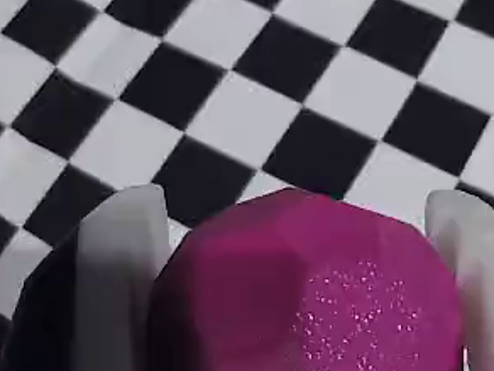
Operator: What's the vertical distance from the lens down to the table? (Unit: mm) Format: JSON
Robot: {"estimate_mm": 186}
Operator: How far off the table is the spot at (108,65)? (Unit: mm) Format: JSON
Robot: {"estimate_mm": 0}
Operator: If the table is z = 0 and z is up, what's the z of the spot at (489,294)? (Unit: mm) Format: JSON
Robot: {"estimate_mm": 98}
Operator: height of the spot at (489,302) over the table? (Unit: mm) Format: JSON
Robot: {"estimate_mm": 99}
